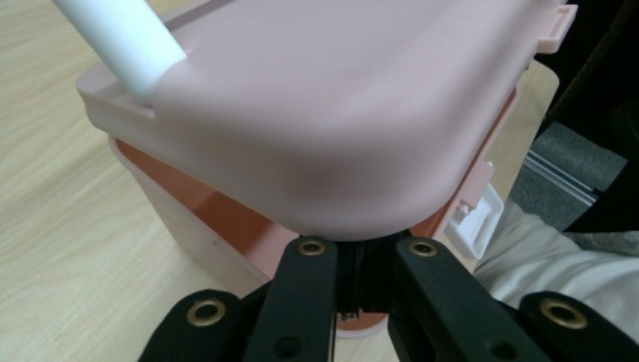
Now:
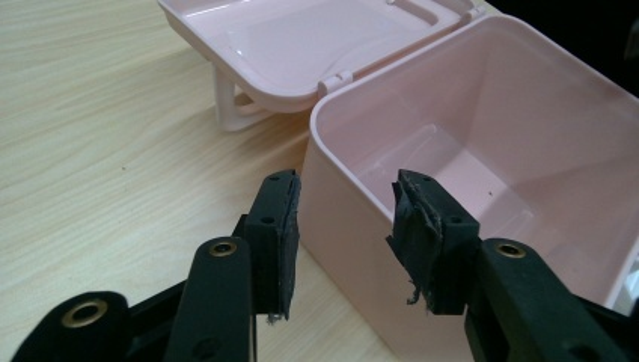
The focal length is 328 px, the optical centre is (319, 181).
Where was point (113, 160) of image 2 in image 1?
out of view
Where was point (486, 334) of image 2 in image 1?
on the gripper
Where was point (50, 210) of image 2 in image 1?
out of view
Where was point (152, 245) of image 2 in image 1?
[15, 285]
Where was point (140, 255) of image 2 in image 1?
[0, 300]
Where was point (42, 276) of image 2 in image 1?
out of view
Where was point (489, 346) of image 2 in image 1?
on the gripper
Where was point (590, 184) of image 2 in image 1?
hidden
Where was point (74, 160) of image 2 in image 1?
out of view
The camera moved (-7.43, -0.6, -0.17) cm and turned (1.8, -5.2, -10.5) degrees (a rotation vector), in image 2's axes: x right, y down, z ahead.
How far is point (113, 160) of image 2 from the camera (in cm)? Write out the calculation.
Same point in image 1: out of view, so can't triangulate
Estimated depth: about 27.0 cm
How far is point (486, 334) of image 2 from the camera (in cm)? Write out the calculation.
Same point in image 1: it moves with the camera, so can't triangulate
Estimated depth: about 6.9 cm
